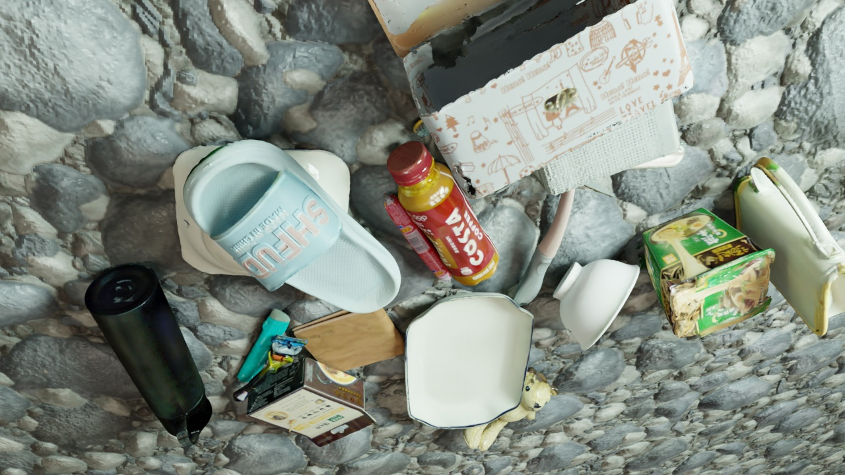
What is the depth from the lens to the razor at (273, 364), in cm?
74.1
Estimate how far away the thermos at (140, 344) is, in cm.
66.5
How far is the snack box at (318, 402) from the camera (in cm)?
78.5
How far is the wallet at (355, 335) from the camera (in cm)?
74.7
